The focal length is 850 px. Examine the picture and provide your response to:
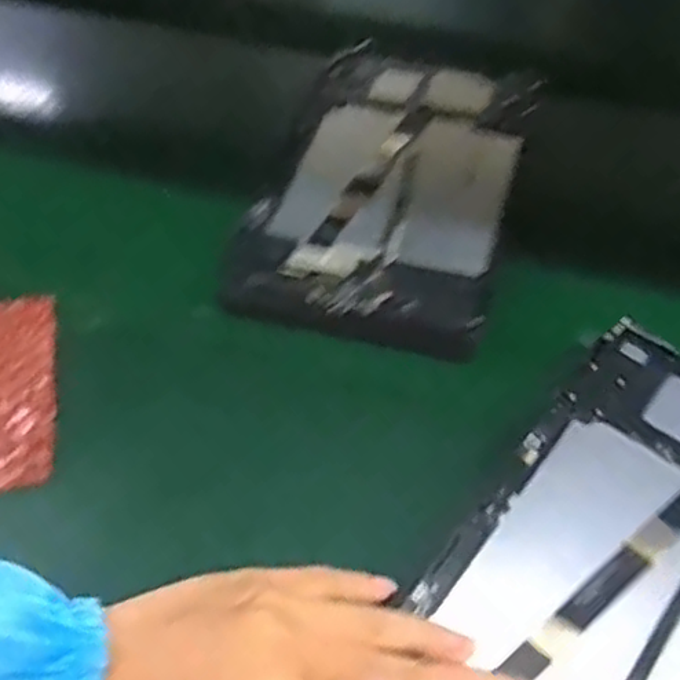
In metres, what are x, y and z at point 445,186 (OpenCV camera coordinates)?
(0.063, -0.093, 0.508)

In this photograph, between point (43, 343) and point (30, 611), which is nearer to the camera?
point (30, 611)

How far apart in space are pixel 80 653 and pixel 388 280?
25.1 cm

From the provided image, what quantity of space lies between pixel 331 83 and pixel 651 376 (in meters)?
0.305

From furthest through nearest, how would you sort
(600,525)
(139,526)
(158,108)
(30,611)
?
(158,108)
(139,526)
(600,525)
(30,611)

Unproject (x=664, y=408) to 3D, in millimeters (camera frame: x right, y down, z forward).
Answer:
(152, 32, 399)

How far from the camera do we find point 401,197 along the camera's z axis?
50.5cm

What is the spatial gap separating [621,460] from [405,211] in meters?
0.193

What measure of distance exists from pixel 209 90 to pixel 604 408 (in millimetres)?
541

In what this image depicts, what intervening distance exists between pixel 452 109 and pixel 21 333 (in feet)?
1.013

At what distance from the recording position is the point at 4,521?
0.521m

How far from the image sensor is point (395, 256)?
0.474 metres

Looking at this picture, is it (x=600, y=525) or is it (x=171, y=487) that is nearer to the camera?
(x=600, y=525)

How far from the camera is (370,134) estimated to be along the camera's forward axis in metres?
0.553

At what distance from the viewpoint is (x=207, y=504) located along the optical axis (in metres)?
0.540

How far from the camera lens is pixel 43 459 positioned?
422mm

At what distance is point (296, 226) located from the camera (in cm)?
49.6

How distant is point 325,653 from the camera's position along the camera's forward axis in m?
0.282

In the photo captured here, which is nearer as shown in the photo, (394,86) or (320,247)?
(320,247)

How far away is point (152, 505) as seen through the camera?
537 mm

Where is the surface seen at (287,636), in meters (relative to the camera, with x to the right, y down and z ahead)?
(-0.018, 0.101, 0.290)

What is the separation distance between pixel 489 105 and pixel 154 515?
1.136 ft

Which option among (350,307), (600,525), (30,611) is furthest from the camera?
(350,307)
